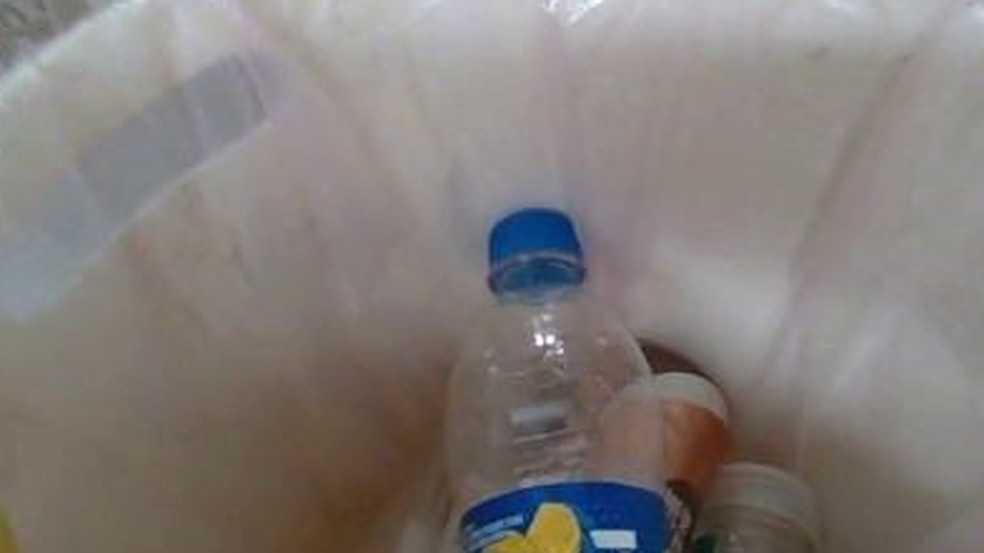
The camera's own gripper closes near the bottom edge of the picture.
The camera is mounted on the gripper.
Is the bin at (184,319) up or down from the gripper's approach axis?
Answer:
down
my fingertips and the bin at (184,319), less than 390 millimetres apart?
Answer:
yes
